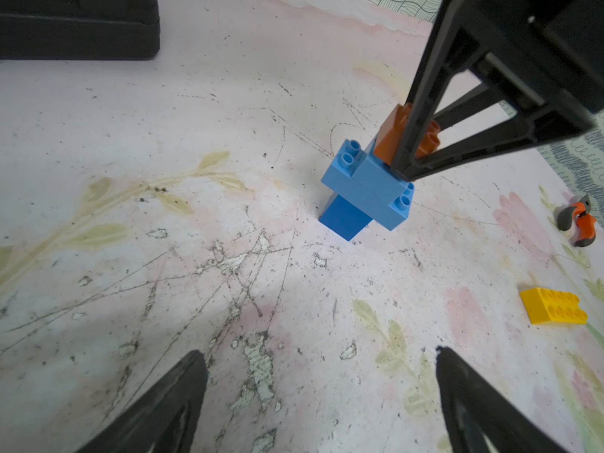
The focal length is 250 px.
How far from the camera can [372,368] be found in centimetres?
17.5

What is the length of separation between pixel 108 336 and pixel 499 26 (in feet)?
0.678

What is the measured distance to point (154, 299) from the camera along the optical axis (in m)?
0.153

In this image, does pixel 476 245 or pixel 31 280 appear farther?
pixel 476 245

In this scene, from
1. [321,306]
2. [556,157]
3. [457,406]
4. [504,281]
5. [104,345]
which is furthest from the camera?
[556,157]

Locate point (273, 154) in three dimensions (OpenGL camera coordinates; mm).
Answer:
(-25, 61, -231)

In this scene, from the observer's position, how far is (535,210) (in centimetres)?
36.1

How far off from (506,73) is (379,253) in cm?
15.7

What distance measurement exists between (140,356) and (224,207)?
0.096m

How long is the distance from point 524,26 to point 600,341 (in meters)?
0.395

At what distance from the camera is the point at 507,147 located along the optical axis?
105 mm

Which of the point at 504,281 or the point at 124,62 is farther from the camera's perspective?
the point at 504,281

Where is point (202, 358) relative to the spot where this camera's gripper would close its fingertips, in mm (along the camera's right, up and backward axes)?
(-44, 3, -2)

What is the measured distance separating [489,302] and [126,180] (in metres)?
0.325

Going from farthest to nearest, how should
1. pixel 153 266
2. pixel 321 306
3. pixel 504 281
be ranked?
1. pixel 504 281
2. pixel 321 306
3. pixel 153 266

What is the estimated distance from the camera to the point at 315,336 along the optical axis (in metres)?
0.172

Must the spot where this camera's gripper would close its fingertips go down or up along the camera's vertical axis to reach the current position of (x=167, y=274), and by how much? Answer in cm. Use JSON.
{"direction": "up", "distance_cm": 2.1}

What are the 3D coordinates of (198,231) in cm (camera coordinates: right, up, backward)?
(-6.9, -0.3, -17.8)

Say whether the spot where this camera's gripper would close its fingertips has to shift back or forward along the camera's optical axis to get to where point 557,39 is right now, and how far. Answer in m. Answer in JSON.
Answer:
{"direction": "back", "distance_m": 0.030}

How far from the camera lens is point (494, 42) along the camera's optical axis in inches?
3.07

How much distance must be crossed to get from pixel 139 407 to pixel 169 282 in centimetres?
9.4

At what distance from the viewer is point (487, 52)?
82 mm

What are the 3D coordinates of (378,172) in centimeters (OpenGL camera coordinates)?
(4.8, 3.2, -15.6)

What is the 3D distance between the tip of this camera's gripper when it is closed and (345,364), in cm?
8.6

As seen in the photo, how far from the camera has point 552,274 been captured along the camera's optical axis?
0.987 ft

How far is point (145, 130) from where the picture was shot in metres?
0.199

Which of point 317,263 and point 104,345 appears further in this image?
point 317,263
